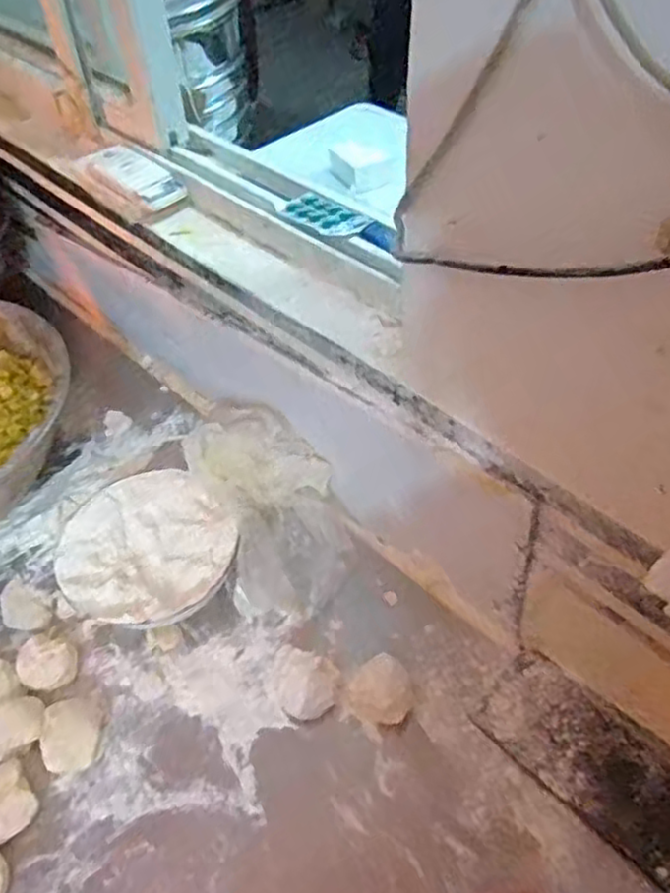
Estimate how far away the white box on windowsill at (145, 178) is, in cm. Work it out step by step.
Opposite edges: (97, 154), (179, 202)
Physical size ≈ 10.8 cm
Apparent size = √((179 - 97)² + (202 - 154)²) = 95 px
Focal length ≈ 700 px
Distance = focal length × physical size / apparent size = 700 × 10.8 / 95 = 79.6 cm
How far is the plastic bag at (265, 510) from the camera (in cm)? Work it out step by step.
Opposite edges: (232, 402), (310, 615)
Physical size ≈ 22.6 cm
Apparent size = √((310 - 232)² + (615 - 402)²) = 227 px
Distance = focal length × physical size / apparent size = 700 × 22.6 / 227 = 69.7 cm
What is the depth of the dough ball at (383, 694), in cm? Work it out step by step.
Opposite edges: (383, 652), (383, 727)
Physical size ≈ 6.6 cm
Apparent size = 727 - 652 = 75 px
Distance = focal length × physical size / apparent size = 700 × 6.6 / 75 = 61.6 cm
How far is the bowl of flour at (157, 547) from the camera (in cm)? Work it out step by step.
Opposite edges: (55, 548), (237, 548)
Physical size ≈ 17.8 cm
Apparent size = 237 - 55 = 182 px
Distance = focal length × physical size / apparent size = 700 × 17.8 / 182 = 68.5 cm
